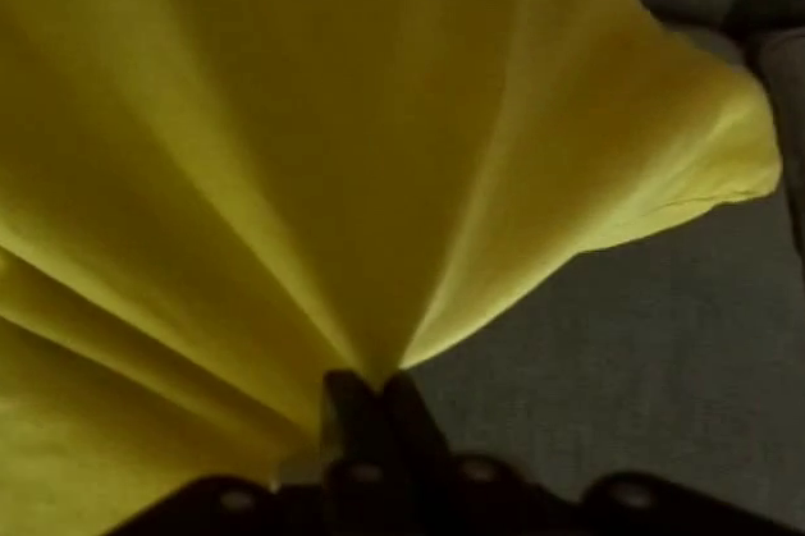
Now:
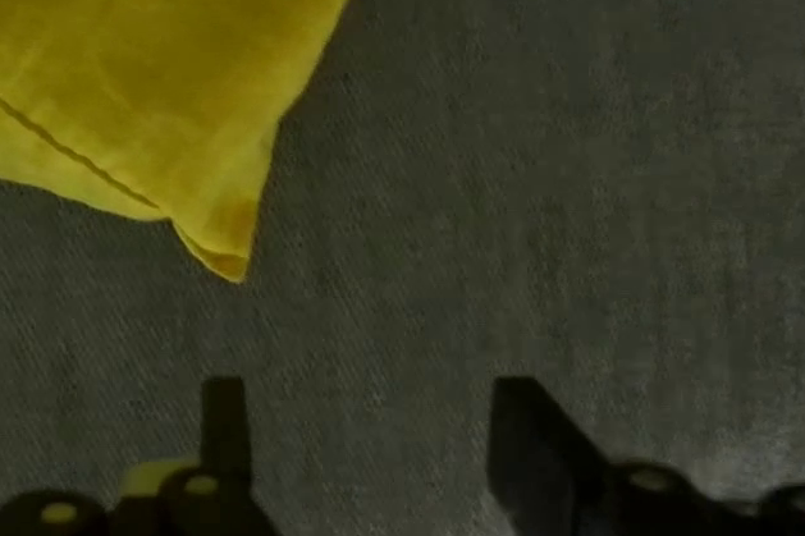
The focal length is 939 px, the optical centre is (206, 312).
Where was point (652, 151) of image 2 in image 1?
[535, 359]
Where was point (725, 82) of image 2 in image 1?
[587, 325]
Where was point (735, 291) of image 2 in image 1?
[582, 459]
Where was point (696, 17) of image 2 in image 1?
[573, 282]
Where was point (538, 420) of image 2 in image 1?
on the gripper
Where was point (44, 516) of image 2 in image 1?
on the gripper
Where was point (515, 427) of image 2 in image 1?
on the gripper
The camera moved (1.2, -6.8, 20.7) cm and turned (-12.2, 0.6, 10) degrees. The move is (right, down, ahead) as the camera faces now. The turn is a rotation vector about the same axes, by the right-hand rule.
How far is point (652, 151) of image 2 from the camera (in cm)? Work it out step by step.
In image 1: (535, 359)
Lens distortion: small
Without the rotation = (535, 359) rotated by (12.2, -0.6, -10) degrees = (516, 100)
Disparity in x = 516 - 652 = -136 px
Pixels from centre = 516 - 206 = 310 px
Depth = (focal length × move right - pixels from centre × move ahead) / disparity = (939 × 1.2 - 310 × 20.7) / (-136) = (1126.8 - 6417) / (-136) = -5290.2 / (-136) = 38.9 cm
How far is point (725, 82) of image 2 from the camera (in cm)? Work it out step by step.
In image 1: (587, 325)
Lens distortion: small
Without the rotation = (587, 325) rotated by (12.2, -0.6, -10) degrees = (565, 56)
Disparity in x = 565 - 725 = -160 px
Pixels from centre = 565 - 206 = 359 px
Depth = (focal length × move right - pixels from centre × move ahead) / disparity = (939 × 1.2 - 359 × 20.7) / (-160) = (1126.8 - 7431.3) / (-160) = -6304.5 / (-160) = 39.4 cm
